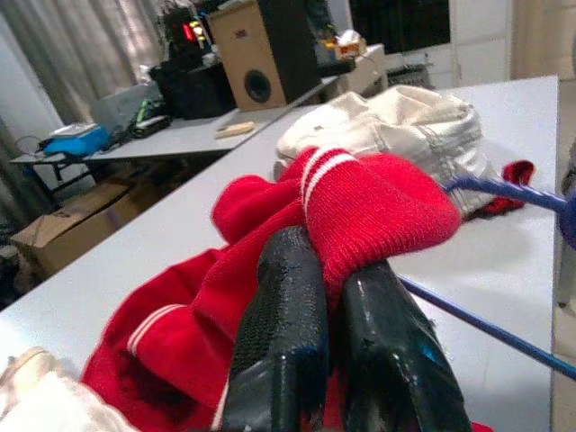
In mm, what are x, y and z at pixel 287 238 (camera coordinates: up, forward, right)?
(-5, 80, -1)

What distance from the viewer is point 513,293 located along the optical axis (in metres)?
0.34

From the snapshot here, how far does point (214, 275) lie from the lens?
130 mm

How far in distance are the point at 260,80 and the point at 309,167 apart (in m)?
1.18

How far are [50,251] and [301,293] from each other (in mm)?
1365

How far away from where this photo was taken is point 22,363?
0.37 meters

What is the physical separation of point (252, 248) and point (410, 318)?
0.07 metres

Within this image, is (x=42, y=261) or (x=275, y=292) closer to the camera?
(x=275, y=292)

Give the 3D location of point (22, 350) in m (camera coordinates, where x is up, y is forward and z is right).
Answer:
(-0.173, 0.465, -0.342)

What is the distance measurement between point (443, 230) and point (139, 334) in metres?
0.23

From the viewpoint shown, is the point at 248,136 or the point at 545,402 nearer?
the point at 545,402

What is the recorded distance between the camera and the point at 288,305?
0.202ft

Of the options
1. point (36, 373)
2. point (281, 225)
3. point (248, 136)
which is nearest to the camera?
point (281, 225)

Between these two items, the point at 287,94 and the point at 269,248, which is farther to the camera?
the point at 287,94

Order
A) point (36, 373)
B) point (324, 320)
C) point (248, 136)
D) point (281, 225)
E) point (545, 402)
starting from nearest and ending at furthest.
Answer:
point (324, 320)
point (281, 225)
point (545, 402)
point (36, 373)
point (248, 136)

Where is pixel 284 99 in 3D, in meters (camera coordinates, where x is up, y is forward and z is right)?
(0.379, 1.182, -0.016)

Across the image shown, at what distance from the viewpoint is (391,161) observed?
0.320ft

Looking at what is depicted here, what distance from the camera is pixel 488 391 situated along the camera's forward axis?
10.72 inches

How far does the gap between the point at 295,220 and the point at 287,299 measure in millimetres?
41

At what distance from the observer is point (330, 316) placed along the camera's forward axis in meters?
0.07

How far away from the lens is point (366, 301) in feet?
0.20

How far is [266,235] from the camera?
0.11 metres

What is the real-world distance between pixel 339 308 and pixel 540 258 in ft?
1.28
